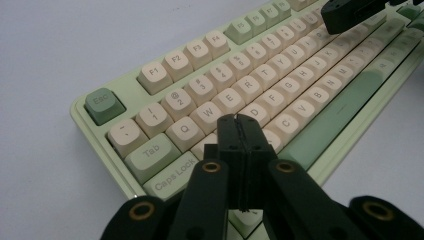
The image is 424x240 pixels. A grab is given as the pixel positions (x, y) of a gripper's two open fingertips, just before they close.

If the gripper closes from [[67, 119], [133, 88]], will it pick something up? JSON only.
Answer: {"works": true}

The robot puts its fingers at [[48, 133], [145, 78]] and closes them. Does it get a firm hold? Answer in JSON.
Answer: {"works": false, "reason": "blocked"}

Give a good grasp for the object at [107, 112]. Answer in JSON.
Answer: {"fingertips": [[70, 120], [130, 88]]}

